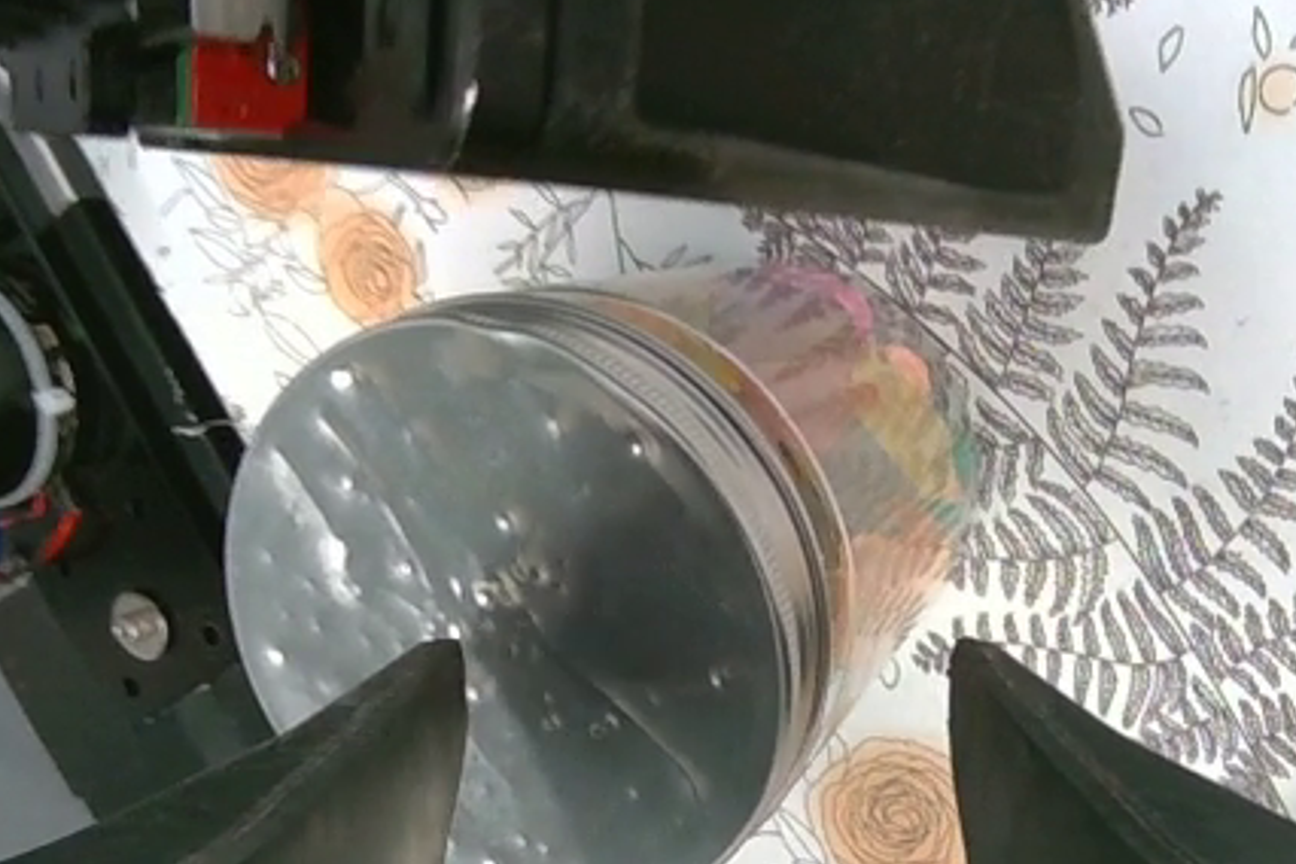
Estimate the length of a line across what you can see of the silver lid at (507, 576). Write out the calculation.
Physical size ~ 8.3 cm
Edges: (299, 379), (759, 814)
Apparent size = sqrt((759 - 299)**2 + (814 - 379)**2) = 633 px
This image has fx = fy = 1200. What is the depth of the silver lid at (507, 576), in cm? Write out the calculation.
Distance = focal length * physical size / apparent size = 1200 * 8.3 / 633 = 15.7 cm
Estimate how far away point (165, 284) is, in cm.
30.5
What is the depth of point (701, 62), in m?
0.084
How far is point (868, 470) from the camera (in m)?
0.181
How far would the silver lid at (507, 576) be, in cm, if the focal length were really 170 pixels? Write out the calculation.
Distance = focal length * physical size / apparent size = 170 * 8.3 / 633 = 2.2 cm
